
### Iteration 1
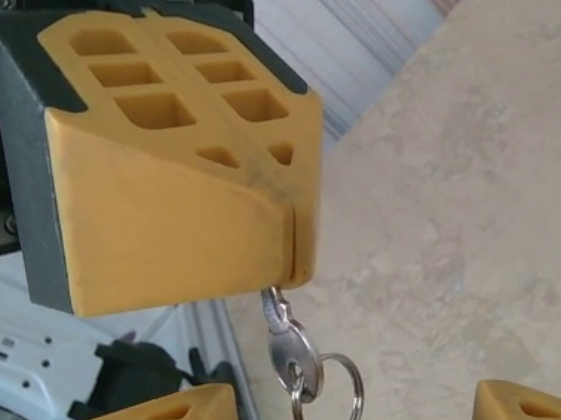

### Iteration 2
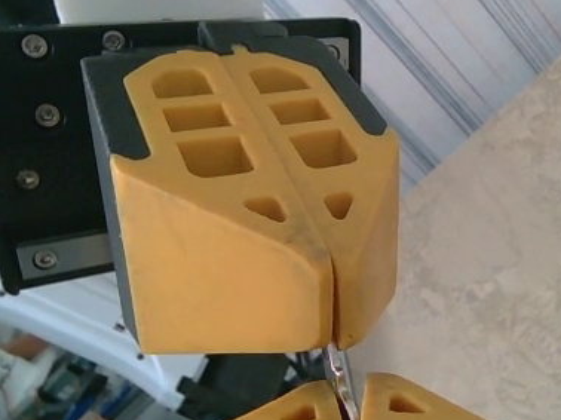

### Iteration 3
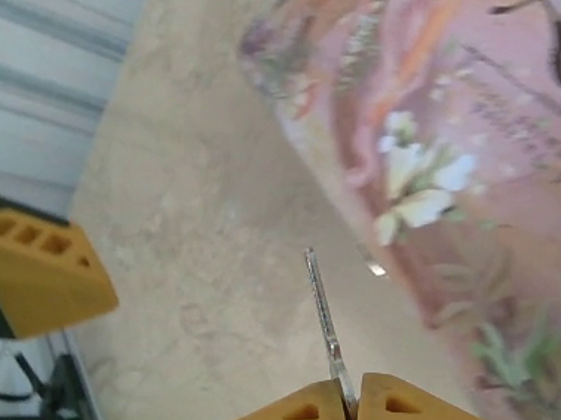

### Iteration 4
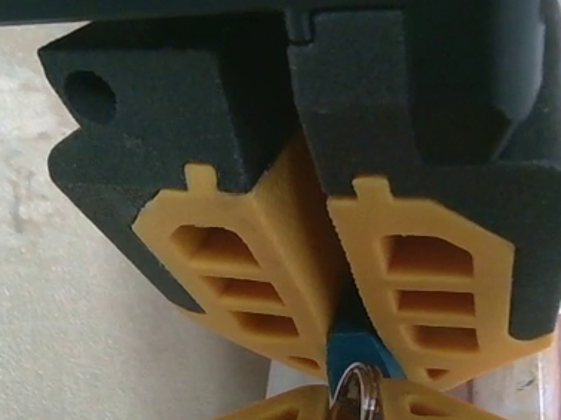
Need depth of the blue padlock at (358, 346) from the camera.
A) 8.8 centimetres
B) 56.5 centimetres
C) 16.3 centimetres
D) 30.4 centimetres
A
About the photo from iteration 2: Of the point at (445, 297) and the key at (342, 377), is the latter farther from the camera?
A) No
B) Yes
A
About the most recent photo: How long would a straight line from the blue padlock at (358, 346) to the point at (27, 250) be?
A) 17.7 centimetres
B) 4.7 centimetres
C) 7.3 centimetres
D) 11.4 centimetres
D
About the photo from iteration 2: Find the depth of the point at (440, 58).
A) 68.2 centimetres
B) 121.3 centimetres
A
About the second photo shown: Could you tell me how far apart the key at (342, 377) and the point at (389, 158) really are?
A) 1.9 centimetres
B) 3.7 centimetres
B
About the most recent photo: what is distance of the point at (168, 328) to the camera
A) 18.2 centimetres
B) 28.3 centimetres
A
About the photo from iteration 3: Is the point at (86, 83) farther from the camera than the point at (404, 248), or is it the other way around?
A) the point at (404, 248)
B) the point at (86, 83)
B
